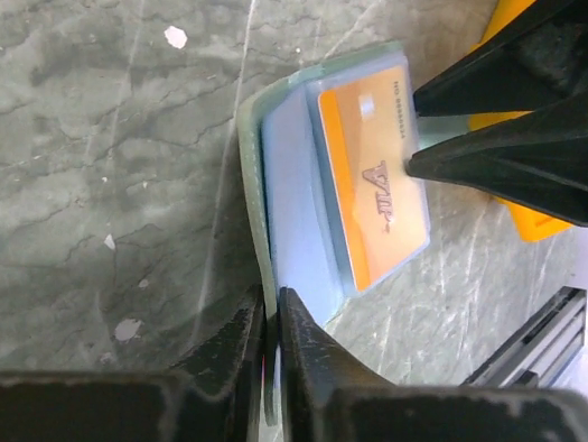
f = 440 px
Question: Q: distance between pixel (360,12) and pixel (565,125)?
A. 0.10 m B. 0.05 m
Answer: A

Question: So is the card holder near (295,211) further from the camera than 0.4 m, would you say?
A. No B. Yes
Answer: A

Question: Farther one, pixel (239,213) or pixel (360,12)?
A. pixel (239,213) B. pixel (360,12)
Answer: B

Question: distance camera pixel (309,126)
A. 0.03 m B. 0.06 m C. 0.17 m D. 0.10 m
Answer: C

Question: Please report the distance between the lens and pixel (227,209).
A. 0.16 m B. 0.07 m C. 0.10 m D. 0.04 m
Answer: A

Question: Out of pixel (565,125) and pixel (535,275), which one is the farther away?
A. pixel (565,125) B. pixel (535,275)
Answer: B

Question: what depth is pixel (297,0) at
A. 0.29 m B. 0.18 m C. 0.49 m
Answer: B

